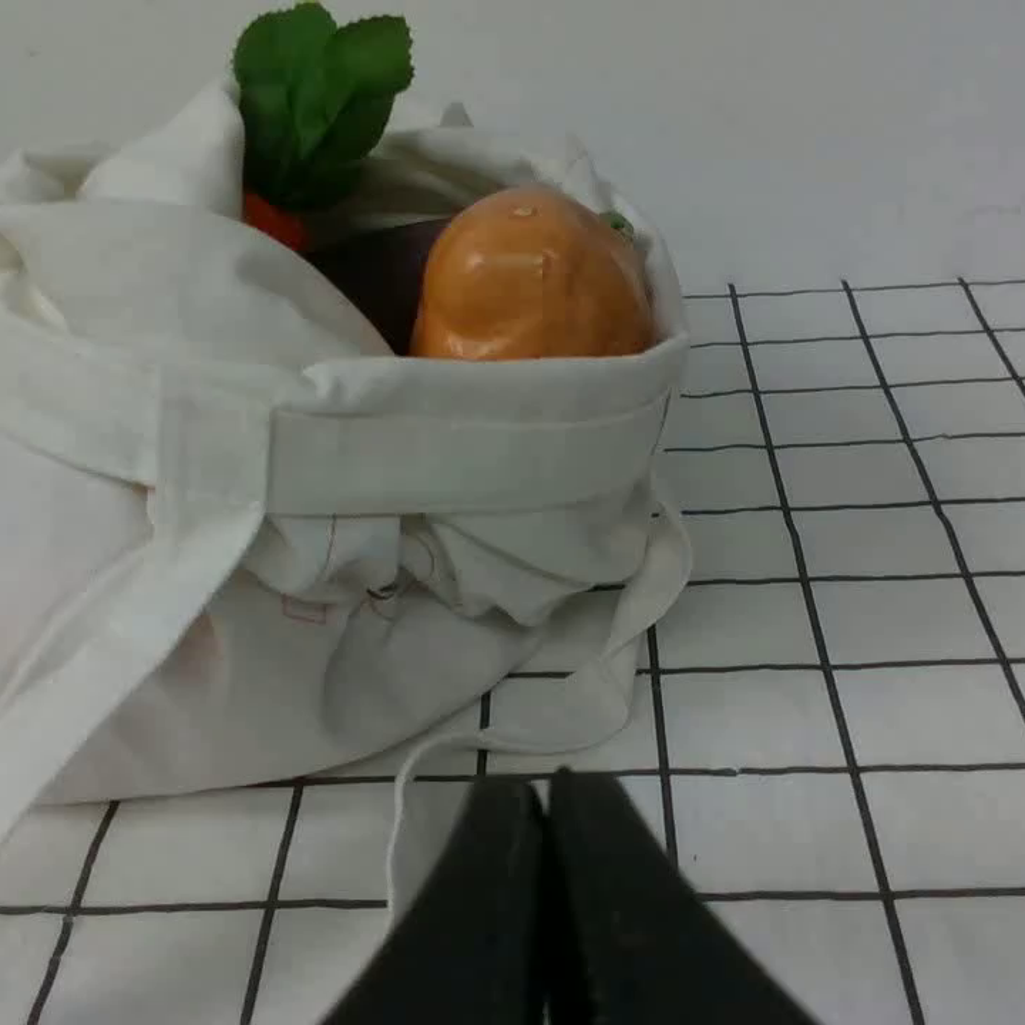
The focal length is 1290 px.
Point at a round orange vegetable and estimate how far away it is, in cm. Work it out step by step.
Pixel: (534, 272)
Opposite edges: (425, 276), (643, 269)
Span in pixels = √((643 − 425)² + (276 − 269)²) = 218 px
Real span ≈ 5.3 cm
Distance from the camera = focal length × real span / span in pixels = 1290 × 5.3 / 218 = 31.4 cm
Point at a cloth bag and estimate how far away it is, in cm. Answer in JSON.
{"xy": [299, 607], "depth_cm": 30.3}
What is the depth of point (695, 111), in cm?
54.8
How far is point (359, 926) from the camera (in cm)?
30.2
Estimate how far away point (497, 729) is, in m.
0.354
